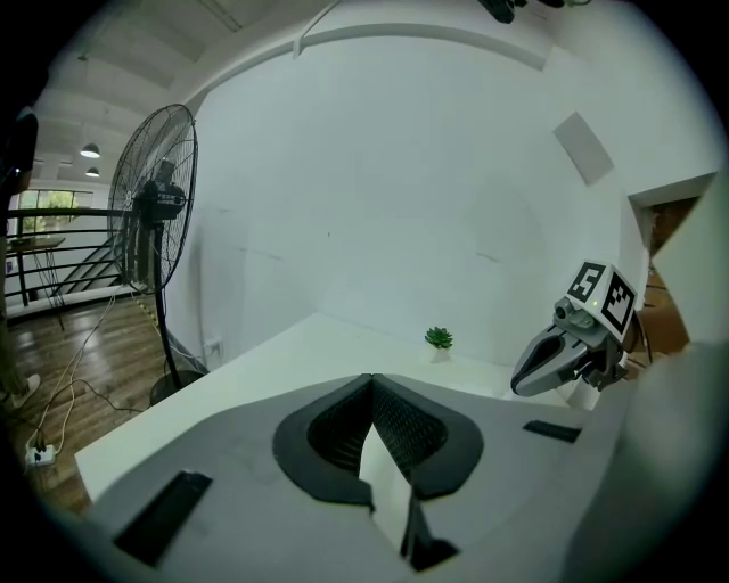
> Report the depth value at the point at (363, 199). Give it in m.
0.469 m.
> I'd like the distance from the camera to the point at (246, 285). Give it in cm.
60.0 cm.
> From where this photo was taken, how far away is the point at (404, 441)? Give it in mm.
64 mm.
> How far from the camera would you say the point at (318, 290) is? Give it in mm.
536 mm.
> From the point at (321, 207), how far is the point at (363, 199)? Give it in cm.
13.6 cm.
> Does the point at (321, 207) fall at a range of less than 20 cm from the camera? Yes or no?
No.
